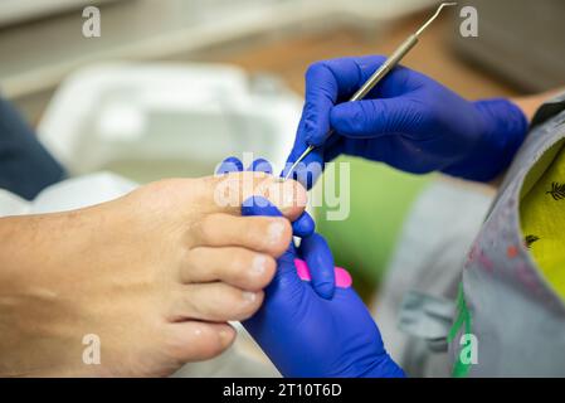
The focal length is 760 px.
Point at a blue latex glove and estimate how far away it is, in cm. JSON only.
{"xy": [405, 122], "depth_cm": 54.9}
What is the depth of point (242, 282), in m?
0.473
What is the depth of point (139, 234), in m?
0.534
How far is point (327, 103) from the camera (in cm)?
53.4
